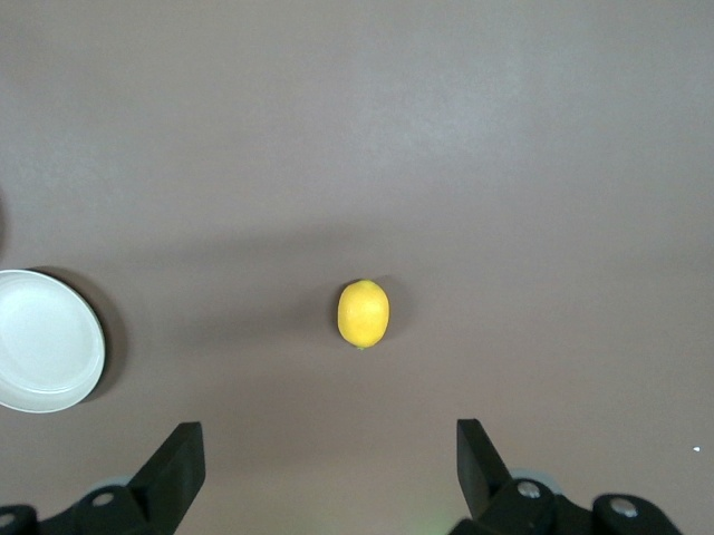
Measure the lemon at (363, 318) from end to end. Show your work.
Physical size ≈ 8.5 cm
Opposite edges: (363, 280), (363, 349)
Size in pixels = 349 − 280 = 69 px
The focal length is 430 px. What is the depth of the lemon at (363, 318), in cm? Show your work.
Depth = focal length × physical size ÷ size in pixels = 430 × 8.5 ÷ 69 = 53.0 cm
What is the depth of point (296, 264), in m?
0.558
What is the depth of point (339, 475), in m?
0.625
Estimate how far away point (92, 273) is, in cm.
56.6
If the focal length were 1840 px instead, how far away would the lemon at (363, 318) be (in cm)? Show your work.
Depth = focal length × physical size ÷ size in pixels = 1840 × 8.5 ÷ 69 = 226.7 cm
